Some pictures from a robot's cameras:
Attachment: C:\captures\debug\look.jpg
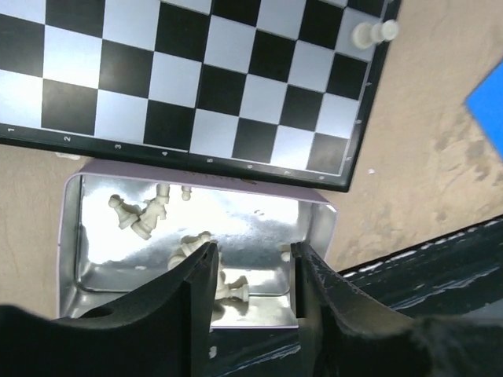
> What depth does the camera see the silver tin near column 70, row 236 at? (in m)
0.245 metres.
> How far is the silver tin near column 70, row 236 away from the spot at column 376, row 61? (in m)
About 0.265 metres, straight-line.
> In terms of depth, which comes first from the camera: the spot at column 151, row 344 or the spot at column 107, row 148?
Looks like the spot at column 151, row 344.
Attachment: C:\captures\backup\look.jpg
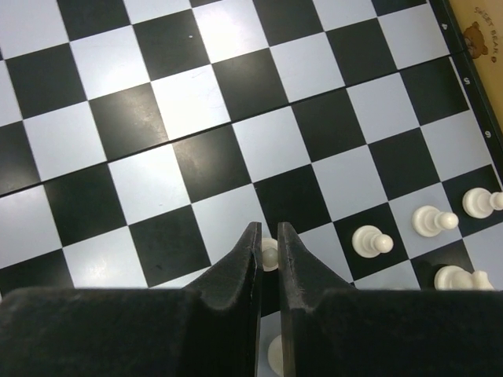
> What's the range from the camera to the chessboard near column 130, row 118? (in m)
0.172 metres.
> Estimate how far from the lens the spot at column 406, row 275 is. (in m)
Roughly 0.167 metres.
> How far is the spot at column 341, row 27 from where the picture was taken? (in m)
Roughly 0.181 metres.
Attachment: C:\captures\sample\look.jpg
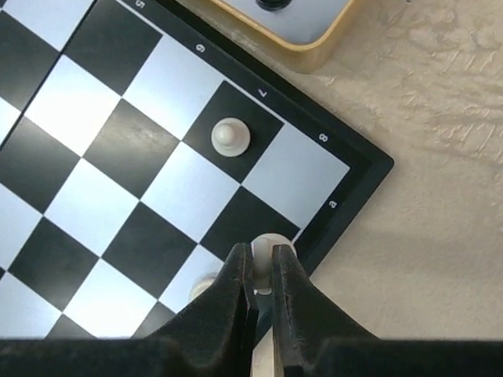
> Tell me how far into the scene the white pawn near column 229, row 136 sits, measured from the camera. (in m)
The depth is 0.187 metres.
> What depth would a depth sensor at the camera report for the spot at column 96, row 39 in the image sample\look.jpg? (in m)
The depth is 0.208 metres.
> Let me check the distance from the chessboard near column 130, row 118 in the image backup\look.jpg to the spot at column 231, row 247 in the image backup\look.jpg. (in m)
About 0.080 metres.
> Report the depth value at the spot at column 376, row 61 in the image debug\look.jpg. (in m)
I'd estimate 0.264 metres.
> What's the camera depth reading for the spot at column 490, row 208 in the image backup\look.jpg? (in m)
Somewhere near 0.164 metres.
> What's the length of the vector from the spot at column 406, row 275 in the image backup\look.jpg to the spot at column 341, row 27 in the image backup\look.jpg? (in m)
Roughly 0.134 metres in a straight line.
